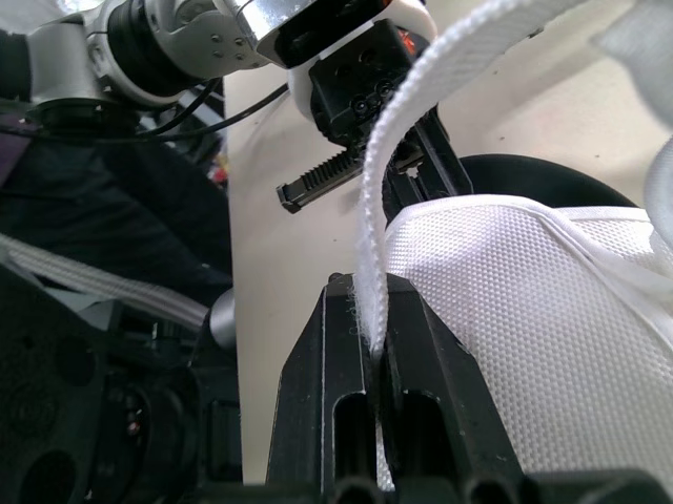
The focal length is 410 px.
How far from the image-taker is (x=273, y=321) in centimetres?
23.9

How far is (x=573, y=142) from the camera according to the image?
188 millimetres

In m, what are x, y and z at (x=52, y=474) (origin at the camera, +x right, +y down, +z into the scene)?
(-0.144, 0.111, 0.203)

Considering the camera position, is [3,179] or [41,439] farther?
[3,179]

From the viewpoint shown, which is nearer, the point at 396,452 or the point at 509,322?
the point at 396,452

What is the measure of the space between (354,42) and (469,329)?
4.16 inches

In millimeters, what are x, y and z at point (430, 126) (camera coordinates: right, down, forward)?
(30, -42, 135)

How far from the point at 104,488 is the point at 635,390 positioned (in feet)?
0.89

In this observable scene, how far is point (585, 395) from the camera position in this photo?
83 mm

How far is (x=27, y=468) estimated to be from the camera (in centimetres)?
19.4

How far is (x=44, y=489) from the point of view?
0.20 metres

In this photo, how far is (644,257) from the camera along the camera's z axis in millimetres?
108

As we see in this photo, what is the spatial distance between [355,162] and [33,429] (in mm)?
202

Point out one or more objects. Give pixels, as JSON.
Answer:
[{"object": "white strap", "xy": [398, 113]}]

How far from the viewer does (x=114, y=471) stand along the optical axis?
24.4 centimetres

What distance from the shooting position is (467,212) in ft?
0.38

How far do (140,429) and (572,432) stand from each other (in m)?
0.28

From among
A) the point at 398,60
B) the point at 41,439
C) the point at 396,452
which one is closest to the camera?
the point at 396,452
